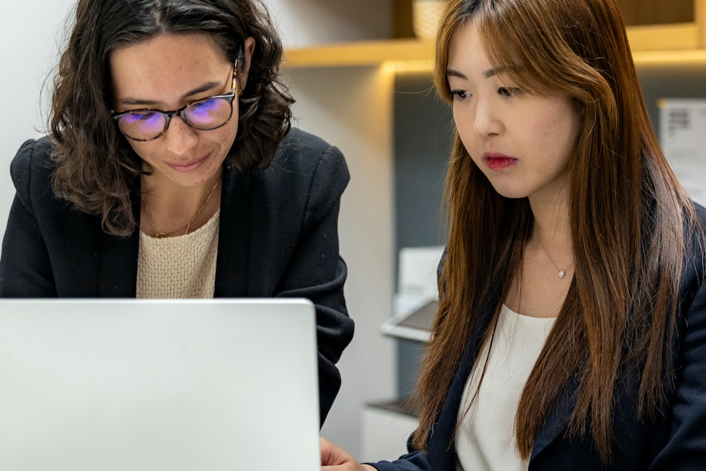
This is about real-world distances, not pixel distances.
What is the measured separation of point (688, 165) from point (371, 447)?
1.23 meters

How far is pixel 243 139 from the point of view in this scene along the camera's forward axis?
1602 mm

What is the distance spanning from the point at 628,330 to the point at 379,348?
265 cm

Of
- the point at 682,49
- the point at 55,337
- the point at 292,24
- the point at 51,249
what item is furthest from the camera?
the point at 292,24

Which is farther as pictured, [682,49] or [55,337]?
[682,49]

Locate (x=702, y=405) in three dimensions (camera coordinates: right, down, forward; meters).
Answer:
(0.36, 0.17, 1.24)

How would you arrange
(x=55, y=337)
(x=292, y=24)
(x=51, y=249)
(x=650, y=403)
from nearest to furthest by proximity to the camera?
(x=55, y=337)
(x=650, y=403)
(x=51, y=249)
(x=292, y=24)

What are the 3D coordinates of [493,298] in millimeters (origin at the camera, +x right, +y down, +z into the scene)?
(176, 79, 1513)

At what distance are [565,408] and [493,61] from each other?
0.39 meters

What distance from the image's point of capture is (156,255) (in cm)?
160

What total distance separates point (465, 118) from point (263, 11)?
403 millimetres

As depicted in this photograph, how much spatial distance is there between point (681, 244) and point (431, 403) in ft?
1.27

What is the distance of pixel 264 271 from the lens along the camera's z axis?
1.58 metres

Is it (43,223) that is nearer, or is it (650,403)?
(650,403)

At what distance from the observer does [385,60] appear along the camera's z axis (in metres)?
3.28

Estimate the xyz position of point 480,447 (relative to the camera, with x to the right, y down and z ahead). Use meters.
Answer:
(0.15, 0.25, 1.45)

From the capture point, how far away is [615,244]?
1344 mm

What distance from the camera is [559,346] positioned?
1.36m

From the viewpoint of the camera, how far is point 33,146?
1607mm

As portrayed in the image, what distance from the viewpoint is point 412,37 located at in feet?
12.7

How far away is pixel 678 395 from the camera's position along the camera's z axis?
4.22 ft

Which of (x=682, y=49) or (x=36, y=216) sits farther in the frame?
(x=682, y=49)

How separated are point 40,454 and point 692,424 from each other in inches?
25.6
